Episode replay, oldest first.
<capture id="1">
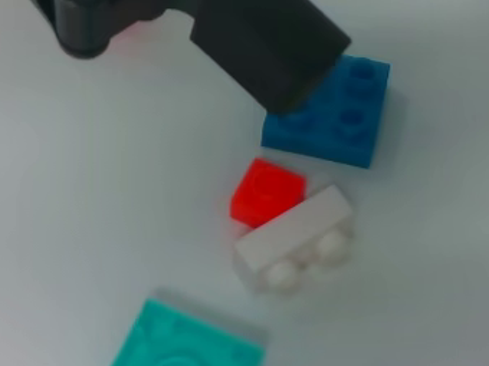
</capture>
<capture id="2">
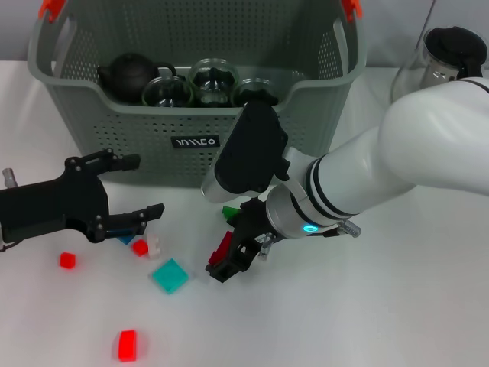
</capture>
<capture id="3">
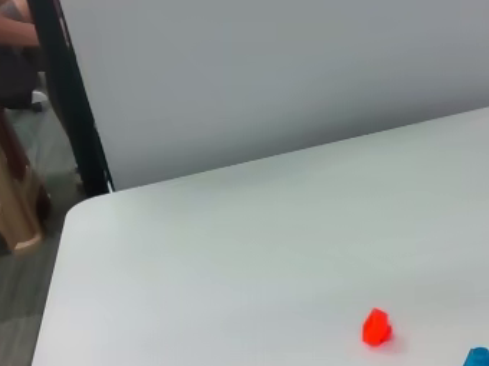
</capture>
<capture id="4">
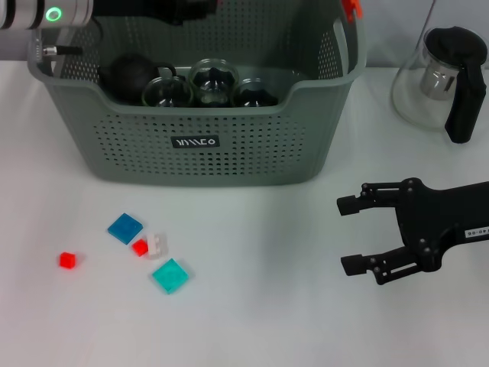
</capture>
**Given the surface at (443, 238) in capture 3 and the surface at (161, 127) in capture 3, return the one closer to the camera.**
the surface at (443, 238) in capture 3

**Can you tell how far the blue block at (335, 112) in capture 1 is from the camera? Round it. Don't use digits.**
twenty-four centimetres

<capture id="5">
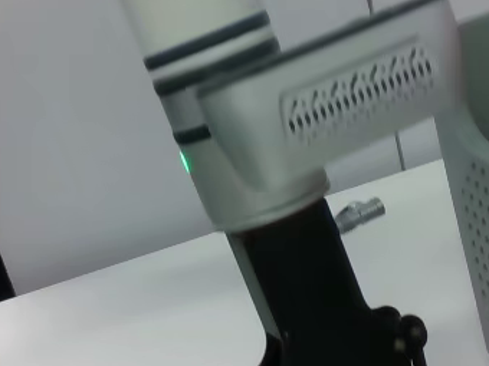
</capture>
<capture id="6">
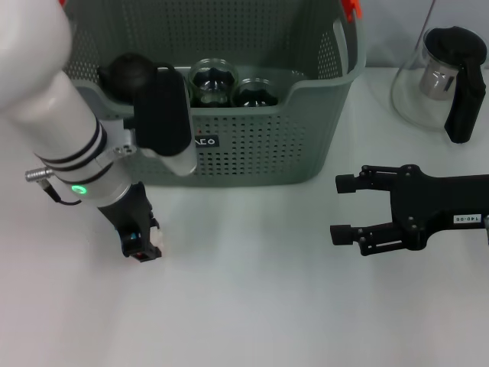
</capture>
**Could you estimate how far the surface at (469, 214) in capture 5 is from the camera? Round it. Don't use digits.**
forty-four centimetres

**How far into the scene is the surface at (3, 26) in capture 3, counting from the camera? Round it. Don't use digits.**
two hundred twenty-two centimetres

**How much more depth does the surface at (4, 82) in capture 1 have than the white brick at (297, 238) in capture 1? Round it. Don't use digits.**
four centimetres

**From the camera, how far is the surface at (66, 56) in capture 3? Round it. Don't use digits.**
one hundred nineteen centimetres

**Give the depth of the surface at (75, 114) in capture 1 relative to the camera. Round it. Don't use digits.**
twenty-five centimetres

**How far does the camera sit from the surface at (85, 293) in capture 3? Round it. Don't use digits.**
sixty-four centimetres

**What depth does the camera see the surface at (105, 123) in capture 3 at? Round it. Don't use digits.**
eighty-three centimetres

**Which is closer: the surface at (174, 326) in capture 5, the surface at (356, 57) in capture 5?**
the surface at (356, 57) in capture 5

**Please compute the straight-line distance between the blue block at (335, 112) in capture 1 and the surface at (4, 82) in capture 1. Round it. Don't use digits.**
ten centimetres

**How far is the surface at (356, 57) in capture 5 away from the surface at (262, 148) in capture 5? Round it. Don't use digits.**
five centimetres

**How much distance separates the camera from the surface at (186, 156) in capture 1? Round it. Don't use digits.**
twenty-five centimetres

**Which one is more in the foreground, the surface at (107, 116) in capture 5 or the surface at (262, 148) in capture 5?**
the surface at (262, 148) in capture 5

